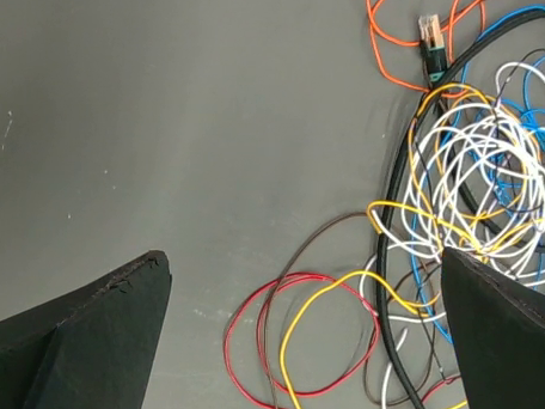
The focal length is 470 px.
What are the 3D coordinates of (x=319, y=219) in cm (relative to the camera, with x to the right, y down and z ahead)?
(3.0, 0.9, 29.6)

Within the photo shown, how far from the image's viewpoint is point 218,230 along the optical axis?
0.27 meters

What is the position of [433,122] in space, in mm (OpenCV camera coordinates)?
(113, -58, 321)

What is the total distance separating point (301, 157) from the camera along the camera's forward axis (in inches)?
11.33

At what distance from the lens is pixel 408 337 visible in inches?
13.08

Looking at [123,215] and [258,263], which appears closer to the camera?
[123,215]

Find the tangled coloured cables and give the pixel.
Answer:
(485, 188)

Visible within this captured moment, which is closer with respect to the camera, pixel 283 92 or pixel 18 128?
pixel 18 128

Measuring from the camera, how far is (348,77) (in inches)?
11.62

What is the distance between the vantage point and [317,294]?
0.29m

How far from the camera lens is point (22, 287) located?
0.24 meters

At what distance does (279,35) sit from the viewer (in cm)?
27.5

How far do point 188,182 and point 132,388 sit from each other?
154 millimetres

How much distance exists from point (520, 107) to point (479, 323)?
11.83 inches

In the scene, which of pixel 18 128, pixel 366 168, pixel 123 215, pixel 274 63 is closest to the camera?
pixel 18 128

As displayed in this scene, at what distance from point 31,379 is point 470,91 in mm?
319

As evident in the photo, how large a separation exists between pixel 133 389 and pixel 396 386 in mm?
259

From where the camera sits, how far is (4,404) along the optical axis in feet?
0.23
